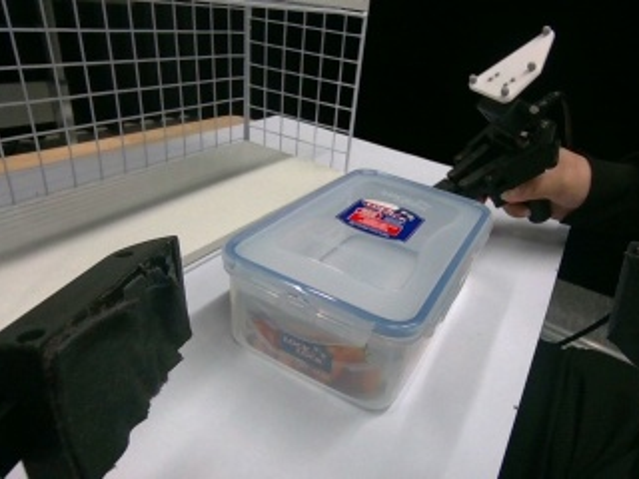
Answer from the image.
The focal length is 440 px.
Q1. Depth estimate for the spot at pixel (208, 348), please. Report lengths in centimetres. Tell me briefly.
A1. Depth: 27 cm.

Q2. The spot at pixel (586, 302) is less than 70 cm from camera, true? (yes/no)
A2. no

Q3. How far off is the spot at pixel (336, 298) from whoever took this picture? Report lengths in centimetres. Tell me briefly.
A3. Estimated at 22 cm.

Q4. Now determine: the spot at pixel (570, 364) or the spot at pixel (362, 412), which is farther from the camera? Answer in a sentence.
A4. The spot at pixel (570, 364) is further away.

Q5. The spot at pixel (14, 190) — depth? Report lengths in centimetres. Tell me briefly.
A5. Approximately 40 cm.

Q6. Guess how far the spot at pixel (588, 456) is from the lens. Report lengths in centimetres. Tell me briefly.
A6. About 30 cm from the camera.

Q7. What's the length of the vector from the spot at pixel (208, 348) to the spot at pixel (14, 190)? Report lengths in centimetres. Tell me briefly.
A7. roughly 26 cm

